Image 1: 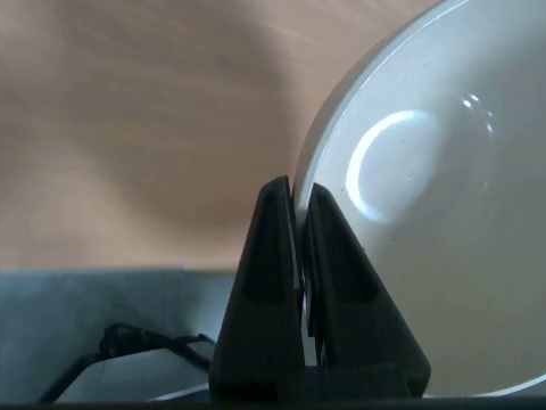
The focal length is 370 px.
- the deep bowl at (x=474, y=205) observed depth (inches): 6.4
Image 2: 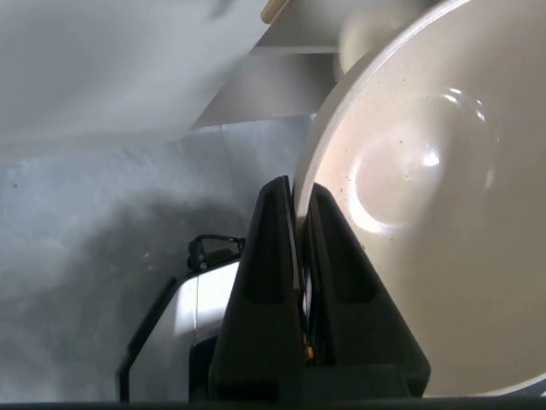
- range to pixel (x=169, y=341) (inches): 20.6
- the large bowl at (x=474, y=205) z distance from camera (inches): 6.6
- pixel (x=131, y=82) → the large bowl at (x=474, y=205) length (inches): 12.7
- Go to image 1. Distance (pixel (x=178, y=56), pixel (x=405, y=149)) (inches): 4.6
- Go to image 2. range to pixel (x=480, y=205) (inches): 6.5
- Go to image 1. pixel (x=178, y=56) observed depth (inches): 7.2
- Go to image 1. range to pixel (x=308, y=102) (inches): 9.2
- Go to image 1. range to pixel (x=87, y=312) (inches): 32.3
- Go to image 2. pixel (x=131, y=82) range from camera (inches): 14.1
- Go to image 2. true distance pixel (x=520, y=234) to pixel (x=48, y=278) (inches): 28.6
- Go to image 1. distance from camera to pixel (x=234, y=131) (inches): 7.7
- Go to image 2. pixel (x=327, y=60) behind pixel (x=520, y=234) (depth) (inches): 24.7
